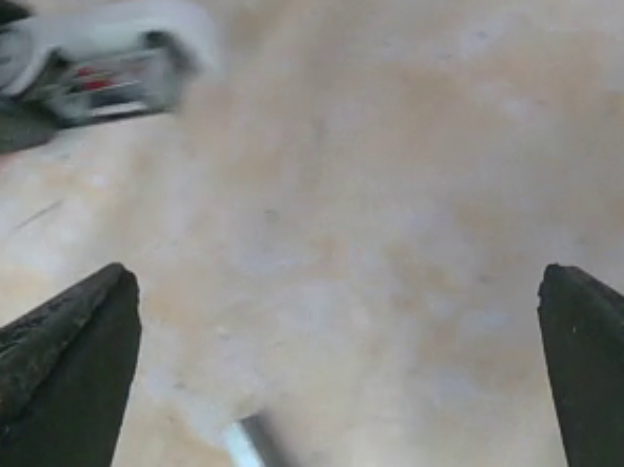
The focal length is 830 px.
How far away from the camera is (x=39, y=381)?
0.103 m

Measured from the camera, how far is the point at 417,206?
24.1cm

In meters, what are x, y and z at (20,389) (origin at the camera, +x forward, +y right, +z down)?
(0.098, -0.033, 0.018)

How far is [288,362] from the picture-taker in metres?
0.251

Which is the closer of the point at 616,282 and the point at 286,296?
the point at 616,282

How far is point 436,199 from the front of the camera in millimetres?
239

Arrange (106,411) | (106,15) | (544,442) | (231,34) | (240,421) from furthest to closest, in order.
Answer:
(231,34) → (240,421) → (544,442) → (106,15) → (106,411)

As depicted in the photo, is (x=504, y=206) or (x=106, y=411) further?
(x=504, y=206)

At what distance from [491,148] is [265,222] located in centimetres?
7.3

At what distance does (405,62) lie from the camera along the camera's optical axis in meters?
0.245

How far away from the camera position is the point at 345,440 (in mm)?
244

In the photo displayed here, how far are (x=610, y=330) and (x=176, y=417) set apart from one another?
0.586ft

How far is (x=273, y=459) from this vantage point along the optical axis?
24.6cm

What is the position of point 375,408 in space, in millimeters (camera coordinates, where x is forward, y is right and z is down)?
(241, 18, 50)

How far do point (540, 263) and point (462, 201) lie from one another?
0.028 metres

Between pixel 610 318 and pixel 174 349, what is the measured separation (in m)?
0.175

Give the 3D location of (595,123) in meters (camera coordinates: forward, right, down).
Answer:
(0.225, 0.079, -0.031)

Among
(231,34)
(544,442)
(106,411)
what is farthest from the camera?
(231,34)

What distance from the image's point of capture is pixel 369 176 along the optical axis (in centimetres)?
24.7

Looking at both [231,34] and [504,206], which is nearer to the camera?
[504,206]

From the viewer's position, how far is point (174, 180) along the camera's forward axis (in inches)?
10.62

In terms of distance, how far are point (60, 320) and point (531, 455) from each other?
0.498ft

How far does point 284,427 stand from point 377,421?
0.029 m
